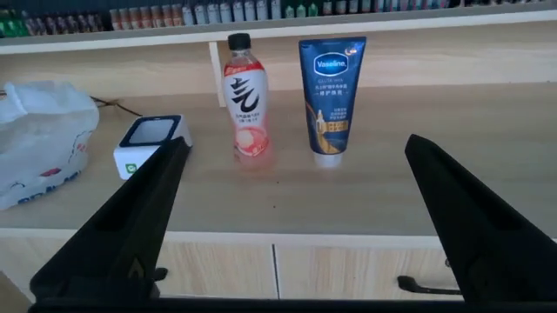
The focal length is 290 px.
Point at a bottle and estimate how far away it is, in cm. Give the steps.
Position in the image: (246, 103)
Edge pixels: (243, 33), (246, 154)
Size in the image = √((246 - 243)² + (154 - 33)²) = 121 px
Actual size ≈ 16.7 cm
Depth = focal length · actual size / size in the image = 290 · 16.7 / 121 = 40.0 cm
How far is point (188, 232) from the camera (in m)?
0.359
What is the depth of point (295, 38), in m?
0.661
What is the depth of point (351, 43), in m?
0.358
